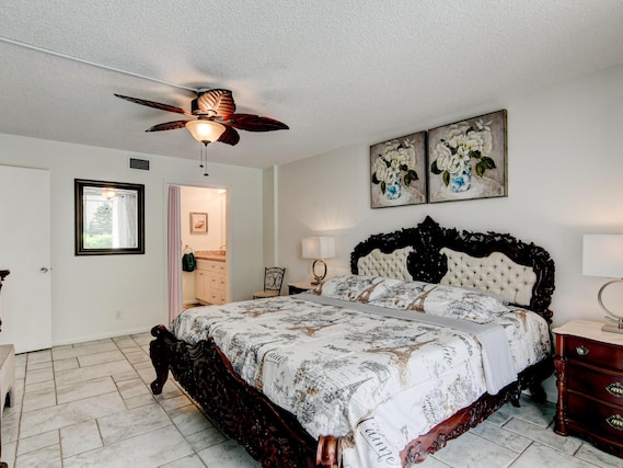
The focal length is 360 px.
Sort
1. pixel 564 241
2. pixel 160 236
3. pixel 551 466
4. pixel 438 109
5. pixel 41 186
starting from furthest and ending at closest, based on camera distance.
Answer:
pixel 160 236
pixel 41 186
pixel 438 109
pixel 564 241
pixel 551 466

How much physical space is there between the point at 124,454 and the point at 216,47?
2.54 m

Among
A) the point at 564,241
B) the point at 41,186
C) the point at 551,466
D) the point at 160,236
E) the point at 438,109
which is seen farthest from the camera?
the point at 160,236

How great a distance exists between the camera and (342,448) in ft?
4.67

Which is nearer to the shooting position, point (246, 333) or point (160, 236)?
point (246, 333)

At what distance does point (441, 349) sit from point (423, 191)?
2.02m

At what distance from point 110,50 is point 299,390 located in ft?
7.50

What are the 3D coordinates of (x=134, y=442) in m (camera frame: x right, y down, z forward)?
(-1.14, 1.34, 2.36)

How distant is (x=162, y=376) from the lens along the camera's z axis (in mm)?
3016

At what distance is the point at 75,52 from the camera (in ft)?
7.49

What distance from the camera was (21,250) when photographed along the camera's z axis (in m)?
4.13

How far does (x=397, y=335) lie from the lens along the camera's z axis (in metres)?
2.23

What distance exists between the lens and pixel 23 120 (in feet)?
11.8

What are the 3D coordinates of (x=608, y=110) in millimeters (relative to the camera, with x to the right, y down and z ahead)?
(2115, -882, 2477)

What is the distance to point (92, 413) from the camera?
275 cm

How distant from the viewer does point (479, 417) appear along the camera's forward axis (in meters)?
2.14

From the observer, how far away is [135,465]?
2.12m

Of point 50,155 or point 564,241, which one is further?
point 50,155

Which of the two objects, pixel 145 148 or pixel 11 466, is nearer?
pixel 11 466

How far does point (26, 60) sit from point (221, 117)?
1247 mm

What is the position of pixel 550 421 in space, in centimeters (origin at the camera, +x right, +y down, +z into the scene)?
(168, 131, 246)

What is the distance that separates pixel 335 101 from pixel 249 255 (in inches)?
137

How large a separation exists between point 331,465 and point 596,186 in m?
2.62
